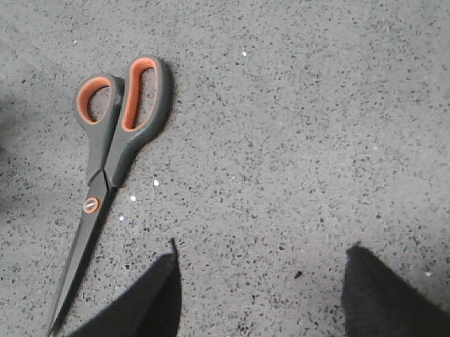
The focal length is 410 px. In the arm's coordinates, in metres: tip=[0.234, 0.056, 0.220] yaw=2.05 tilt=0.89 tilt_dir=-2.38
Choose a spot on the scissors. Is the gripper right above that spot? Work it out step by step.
Scissors: pixel (111, 155)
Going straight down, the gripper lands at: (339, 326)
Error right in the image ≈ -0.139 m
Error up in the image ≈ 0.116 m
Image right, in the arm's axes = (cos(yaw), sin(yaw)) = (cos(2.05), sin(2.05)) = (-0.461, 0.887)
Image up, in the arm's axes = (-sin(yaw), cos(yaw)) = (-0.887, -0.461)
Move = error right × image right + error up × image up = -0.139 × (-0.461, 0.887) + 0.116 × (-0.887, -0.461) = (-0.039, -0.177) m
New position = tip + move = (0.234, 0.056) + (-0.039, -0.177) = (0.195, -0.121) m
Distance to move = √((-0.039)² + (-0.177)²) = 0.181 m
Lined up (within 0.02 m)? 0.181 ≥ 0.02, so no
